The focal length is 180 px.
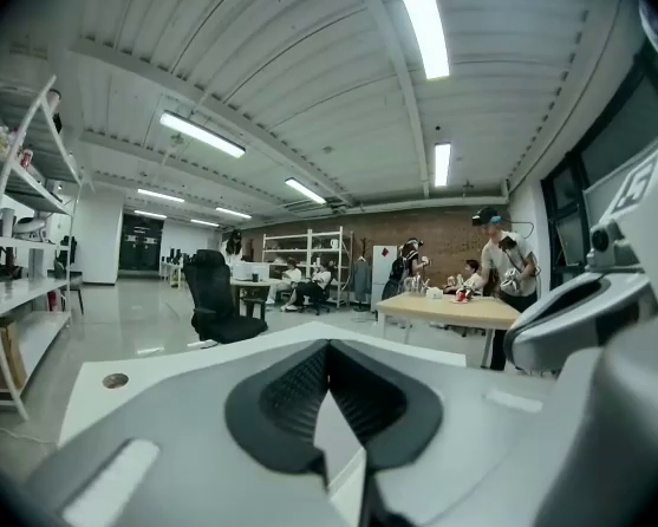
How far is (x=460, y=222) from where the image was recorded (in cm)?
324.4

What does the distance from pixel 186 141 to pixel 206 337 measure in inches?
113.60

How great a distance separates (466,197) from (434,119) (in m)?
2.035

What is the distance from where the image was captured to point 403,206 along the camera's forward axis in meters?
3.587

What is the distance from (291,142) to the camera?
2.261m

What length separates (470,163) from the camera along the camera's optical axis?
2222mm

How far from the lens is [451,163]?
92.16 inches

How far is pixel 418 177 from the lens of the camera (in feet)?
9.737

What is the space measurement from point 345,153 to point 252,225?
4049 millimetres

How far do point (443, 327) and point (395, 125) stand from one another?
10.046 ft

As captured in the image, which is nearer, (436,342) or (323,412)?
(323,412)

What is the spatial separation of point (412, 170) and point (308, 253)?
2933 mm

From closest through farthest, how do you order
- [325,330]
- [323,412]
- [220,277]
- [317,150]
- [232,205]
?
1. [323,412]
2. [325,330]
3. [220,277]
4. [317,150]
5. [232,205]

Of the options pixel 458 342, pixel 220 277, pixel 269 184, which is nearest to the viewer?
pixel 220 277

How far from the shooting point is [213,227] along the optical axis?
15.965ft

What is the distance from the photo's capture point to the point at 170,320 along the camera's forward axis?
217.3 centimetres

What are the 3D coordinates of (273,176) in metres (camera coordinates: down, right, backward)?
(-1.781, -1.144, -3.334)

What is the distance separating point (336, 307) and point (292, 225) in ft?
10.007

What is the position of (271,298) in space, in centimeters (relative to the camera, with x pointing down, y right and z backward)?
(72.4, -118.9, -354.4)

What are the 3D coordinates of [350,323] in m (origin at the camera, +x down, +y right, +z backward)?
(1.032, 0.365, -2.986)

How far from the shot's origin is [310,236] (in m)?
4.382

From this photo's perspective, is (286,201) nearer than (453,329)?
No
